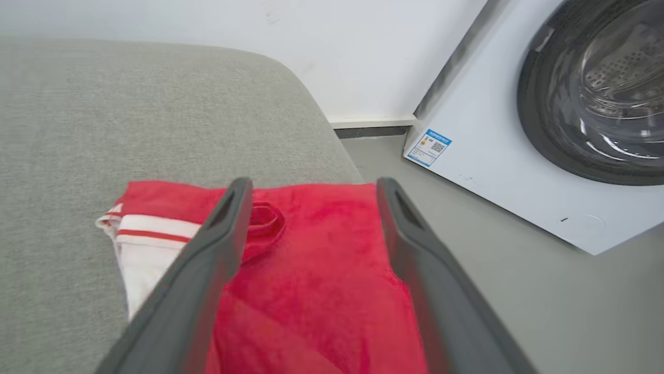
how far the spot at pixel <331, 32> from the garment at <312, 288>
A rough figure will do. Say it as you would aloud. Fifty-four centimetres.
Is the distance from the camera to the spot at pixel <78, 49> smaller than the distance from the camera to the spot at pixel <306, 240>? No.
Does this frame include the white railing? No.
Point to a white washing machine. <580, 89>
